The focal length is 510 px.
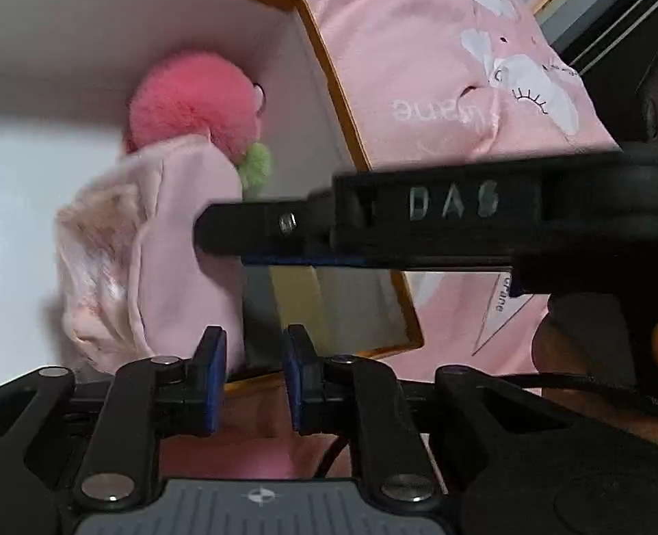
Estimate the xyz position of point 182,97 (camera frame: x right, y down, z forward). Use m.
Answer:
(-0.082, -0.096, 0.270)

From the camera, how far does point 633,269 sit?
11.0 centimetres

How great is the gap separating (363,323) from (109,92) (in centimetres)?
22.1

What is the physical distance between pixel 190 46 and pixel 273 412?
0.760 feet

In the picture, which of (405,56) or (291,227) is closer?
(291,227)

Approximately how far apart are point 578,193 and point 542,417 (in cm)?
4.3

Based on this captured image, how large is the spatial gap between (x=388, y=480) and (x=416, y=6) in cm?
44.2

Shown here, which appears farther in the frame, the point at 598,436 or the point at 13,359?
the point at 13,359

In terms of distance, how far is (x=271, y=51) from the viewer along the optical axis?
309mm

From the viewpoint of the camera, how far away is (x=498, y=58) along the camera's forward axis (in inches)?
22.49

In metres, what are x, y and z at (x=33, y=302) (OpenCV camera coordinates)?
(-0.150, 0.021, 0.230)

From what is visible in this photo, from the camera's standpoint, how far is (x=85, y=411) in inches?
3.38

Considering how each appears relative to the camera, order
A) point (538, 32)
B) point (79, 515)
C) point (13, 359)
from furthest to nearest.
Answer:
point (538, 32)
point (13, 359)
point (79, 515)

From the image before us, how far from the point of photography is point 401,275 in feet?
0.812

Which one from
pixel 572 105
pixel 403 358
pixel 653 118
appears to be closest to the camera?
pixel 653 118

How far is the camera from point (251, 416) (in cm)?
28.6

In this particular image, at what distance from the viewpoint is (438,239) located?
4.12 inches

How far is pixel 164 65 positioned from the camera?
274 millimetres

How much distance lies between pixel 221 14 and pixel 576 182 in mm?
251

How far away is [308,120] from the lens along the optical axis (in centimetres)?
29.0

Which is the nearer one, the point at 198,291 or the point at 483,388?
the point at 483,388

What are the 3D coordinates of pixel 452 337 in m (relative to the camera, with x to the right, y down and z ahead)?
(0.085, 0.048, 0.340)

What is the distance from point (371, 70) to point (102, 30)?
18.9cm
